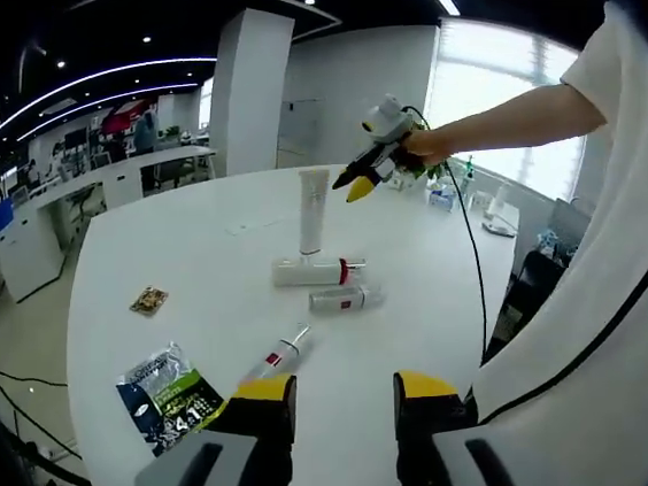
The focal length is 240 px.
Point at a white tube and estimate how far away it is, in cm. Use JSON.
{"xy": [313, 209], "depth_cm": 40.7}
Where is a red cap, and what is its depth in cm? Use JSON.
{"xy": [345, 271], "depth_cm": 42.8}
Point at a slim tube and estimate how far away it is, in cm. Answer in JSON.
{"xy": [278, 356], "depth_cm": 26.1}
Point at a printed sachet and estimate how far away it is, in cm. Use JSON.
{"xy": [171, 393], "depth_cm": 20.7}
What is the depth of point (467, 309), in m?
0.419
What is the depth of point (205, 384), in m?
0.233
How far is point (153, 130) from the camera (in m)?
2.454
